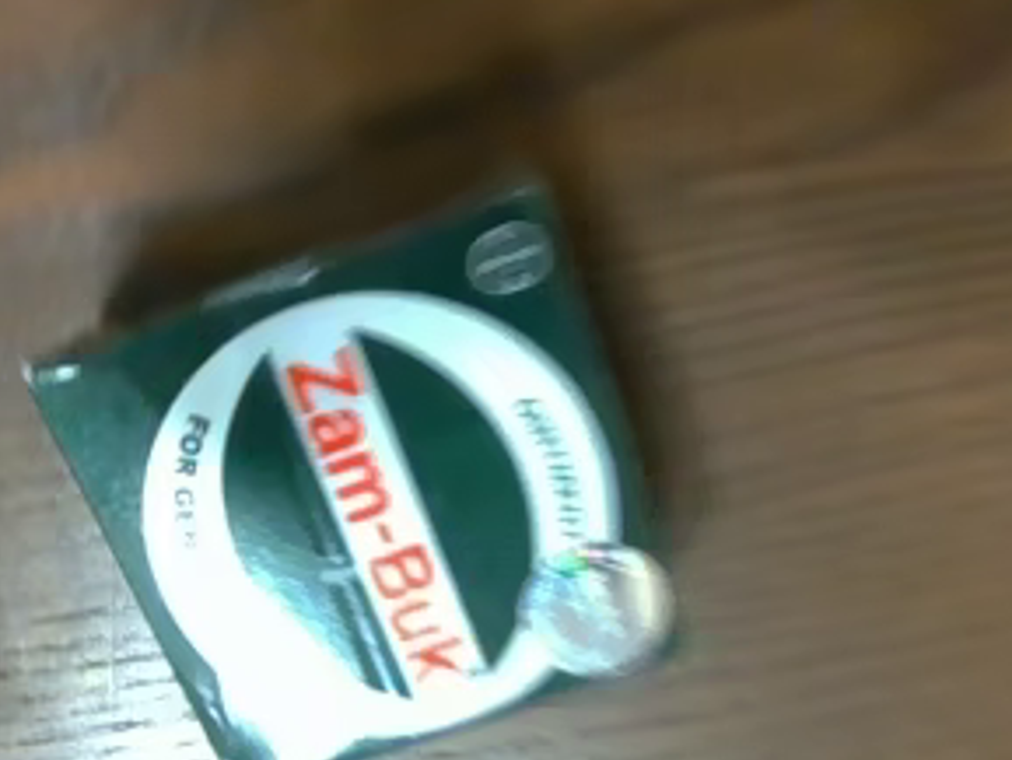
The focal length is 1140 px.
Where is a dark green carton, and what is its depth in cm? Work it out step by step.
Location: (351, 446)
Edge pixels: (128, 577), (620, 413)
Span in the image = sqrt((620 - 128)^2 + (577 - 413)^2) = 519 px
Actual span: about 6.3 cm
Depth = focal length * actual span / span in the image = 1140 * 6.3 / 519 = 13.8 cm
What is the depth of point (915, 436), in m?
0.17
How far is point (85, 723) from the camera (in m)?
0.17
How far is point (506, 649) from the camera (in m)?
0.14
